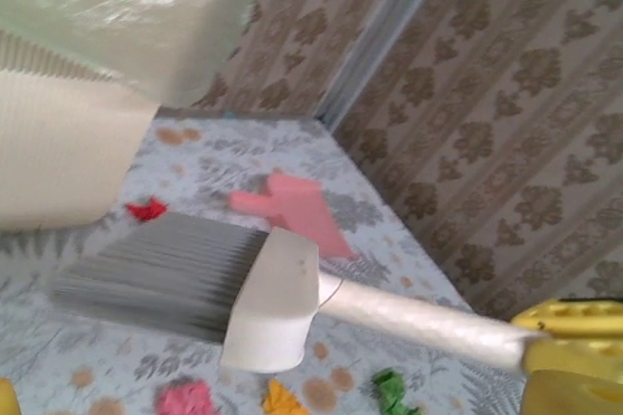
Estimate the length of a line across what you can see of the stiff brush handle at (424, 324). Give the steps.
Real size ≈ 1.8 cm
Endpoints: (419, 343), (430, 305)
Size in the image = √((430 − 419)² + (343 − 305)²) = 40 px
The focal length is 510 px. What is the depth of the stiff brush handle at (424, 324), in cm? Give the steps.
Depth = focal length × real size / size in the image = 510 × 1.8 / 40 = 22.9 cm
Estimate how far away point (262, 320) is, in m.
0.171
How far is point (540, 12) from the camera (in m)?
0.705
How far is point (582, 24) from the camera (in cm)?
66.7
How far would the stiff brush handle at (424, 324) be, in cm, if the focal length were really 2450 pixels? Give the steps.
Depth = focal length × real size / size in the image = 2450 × 1.8 / 40 = 110.2 cm
